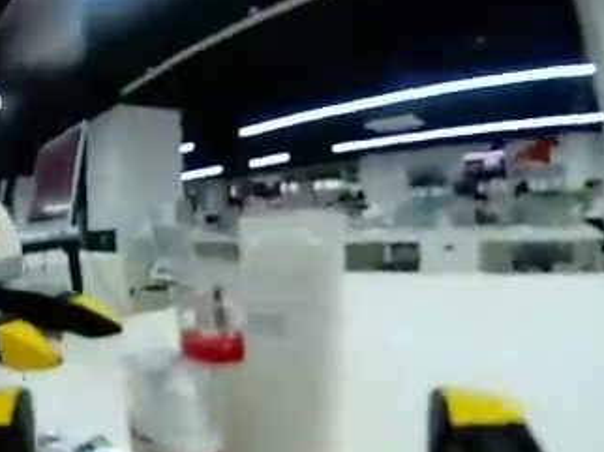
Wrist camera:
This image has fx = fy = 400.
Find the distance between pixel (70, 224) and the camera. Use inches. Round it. 28
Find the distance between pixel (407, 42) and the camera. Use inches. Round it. 144
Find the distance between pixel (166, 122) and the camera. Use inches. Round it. 191
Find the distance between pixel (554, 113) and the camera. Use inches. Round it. 169
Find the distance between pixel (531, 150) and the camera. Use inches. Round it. 180
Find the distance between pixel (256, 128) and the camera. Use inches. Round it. 217
